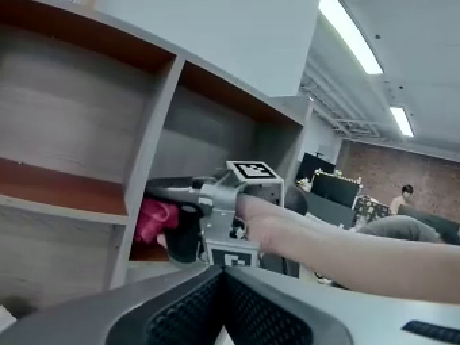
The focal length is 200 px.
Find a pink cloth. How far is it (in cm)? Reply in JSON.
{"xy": [158, 217], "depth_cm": 24.9}
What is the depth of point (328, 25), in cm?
198.8
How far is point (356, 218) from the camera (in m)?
2.09
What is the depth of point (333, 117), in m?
4.44
